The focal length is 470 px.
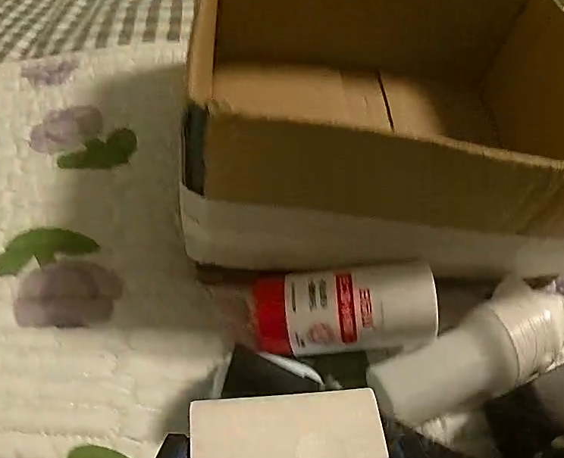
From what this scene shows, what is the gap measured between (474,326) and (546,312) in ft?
0.124

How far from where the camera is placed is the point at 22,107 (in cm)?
27.2

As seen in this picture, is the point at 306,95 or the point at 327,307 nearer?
the point at 327,307

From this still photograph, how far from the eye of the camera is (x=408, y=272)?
7.42 inches

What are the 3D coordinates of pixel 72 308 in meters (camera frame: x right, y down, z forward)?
(-0.092, 0.032, 0.189)

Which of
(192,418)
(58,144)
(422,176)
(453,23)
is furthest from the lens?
(453,23)

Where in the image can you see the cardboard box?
[406, 164]

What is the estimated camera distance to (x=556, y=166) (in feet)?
0.496

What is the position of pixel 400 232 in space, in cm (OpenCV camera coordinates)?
(4.7, 0.0, 18.1)

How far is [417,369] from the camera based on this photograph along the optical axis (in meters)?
0.183

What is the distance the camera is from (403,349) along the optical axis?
0.192 meters

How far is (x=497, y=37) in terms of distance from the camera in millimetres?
304

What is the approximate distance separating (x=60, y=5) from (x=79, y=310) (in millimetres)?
349

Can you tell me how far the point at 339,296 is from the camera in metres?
0.187

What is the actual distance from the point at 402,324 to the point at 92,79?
0.842 ft

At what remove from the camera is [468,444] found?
177 mm

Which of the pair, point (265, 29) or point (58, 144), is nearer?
point (58, 144)

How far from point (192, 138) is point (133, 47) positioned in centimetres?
22.3
